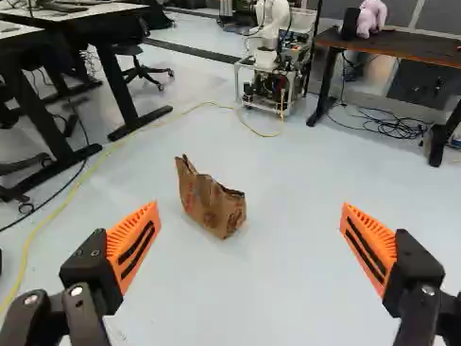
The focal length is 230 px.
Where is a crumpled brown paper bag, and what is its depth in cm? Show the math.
Pixel: (212, 204)
Opposite edges: (178, 181), (242, 222)
Size in pixels = sqrt((242 - 178)^2 + (222 - 181)^2) = 76 px
Physical size ≈ 36.1 cm
Depth = focal length * physical size / size in pixels = 230 * 36.1 / 76 = 109.2 cm
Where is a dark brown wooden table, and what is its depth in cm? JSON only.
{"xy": [402, 45], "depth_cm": 137.5}
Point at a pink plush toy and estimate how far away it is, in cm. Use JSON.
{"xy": [371, 15], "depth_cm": 145.0}
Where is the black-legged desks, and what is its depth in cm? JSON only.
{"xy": [108, 11], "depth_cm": 116.5}
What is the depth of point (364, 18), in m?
1.396
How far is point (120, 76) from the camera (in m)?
1.478
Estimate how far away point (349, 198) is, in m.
1.276
